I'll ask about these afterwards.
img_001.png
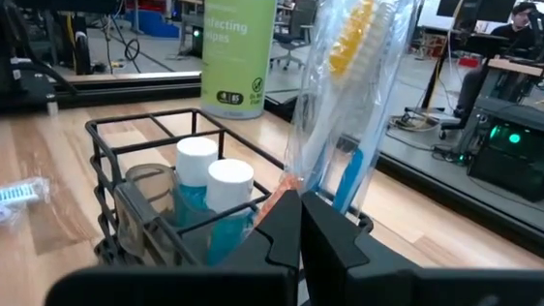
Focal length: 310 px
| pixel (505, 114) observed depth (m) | 2.52 |
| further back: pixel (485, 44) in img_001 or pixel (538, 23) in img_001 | pixel (485, 44) in img_001 |
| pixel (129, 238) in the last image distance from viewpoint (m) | 0.14 |
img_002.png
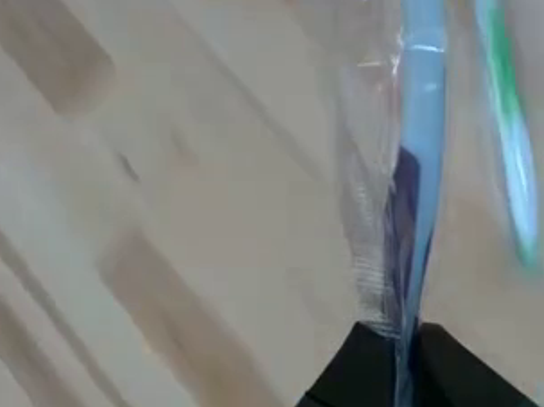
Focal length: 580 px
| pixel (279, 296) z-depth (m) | 0.29 |
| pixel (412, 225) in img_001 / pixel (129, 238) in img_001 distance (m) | 0.26 |
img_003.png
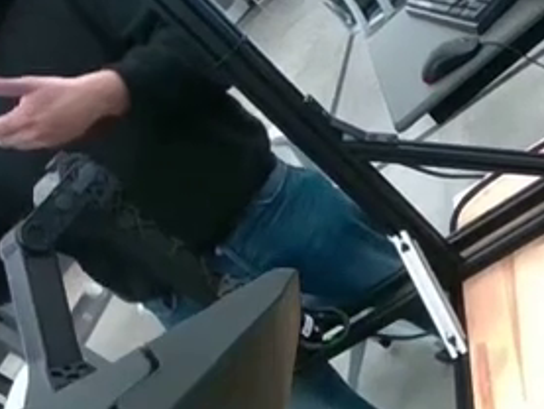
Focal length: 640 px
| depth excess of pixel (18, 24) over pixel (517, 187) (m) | 0.14 |
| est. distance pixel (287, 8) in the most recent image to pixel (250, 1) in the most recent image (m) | 0.29 |
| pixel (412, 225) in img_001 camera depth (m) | 0.31 |
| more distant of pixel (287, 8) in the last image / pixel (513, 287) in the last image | pixel (287, 8) in the last image |
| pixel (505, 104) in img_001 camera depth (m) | 2.61 |
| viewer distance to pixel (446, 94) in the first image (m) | 4.04 |
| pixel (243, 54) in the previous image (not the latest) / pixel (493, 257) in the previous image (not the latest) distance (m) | 0.16 |
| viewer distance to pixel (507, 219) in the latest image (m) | 0.74 |
